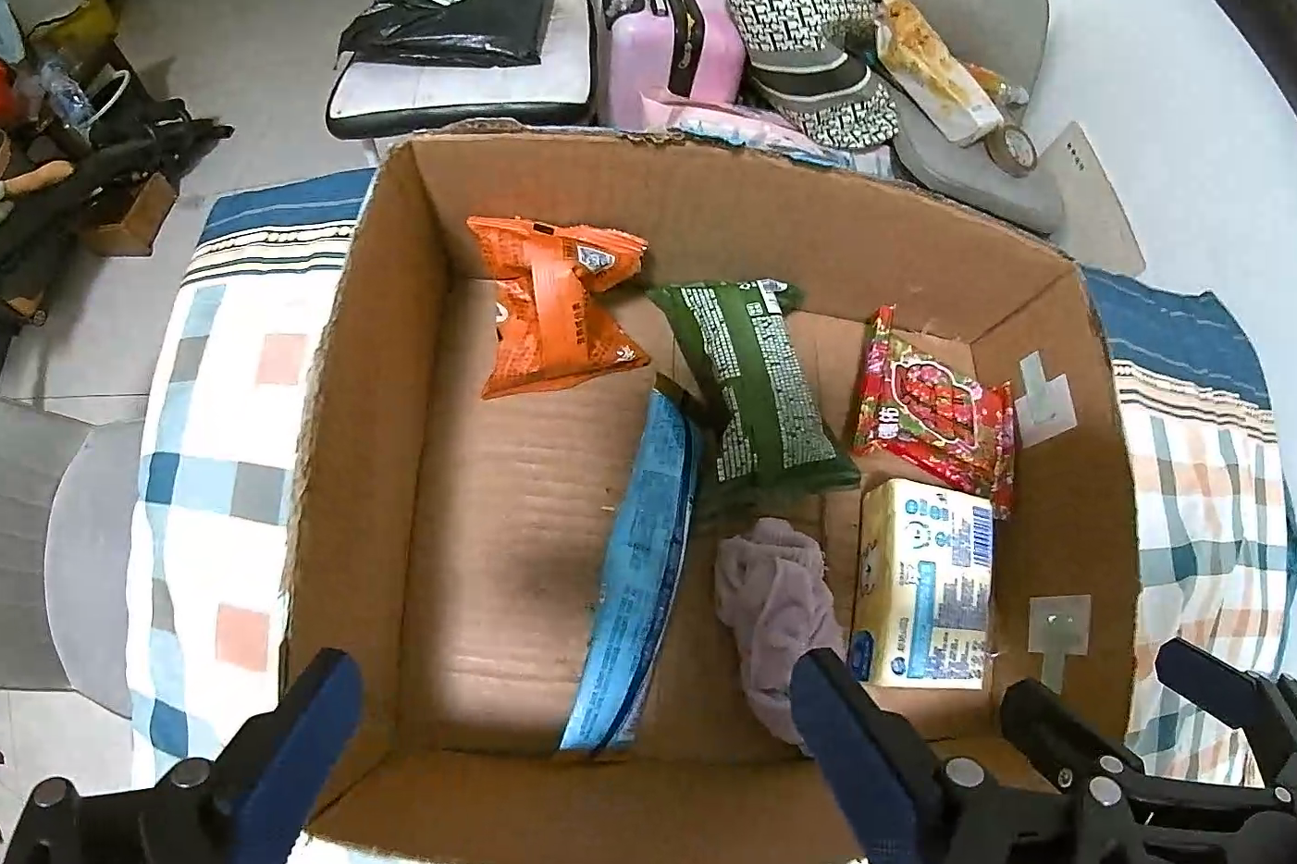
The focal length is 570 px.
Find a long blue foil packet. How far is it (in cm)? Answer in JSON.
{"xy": [644, 567], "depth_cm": 23.6}
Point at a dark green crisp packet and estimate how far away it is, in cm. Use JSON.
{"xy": [759, 391], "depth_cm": 23.2}
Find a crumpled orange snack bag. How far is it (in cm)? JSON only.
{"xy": [561, 317], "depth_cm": 22.2}
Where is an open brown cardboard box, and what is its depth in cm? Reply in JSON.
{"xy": [348, 438], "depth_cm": 18.7}
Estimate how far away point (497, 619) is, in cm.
25.3
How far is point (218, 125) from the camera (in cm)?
120.3
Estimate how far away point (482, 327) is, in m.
0.282
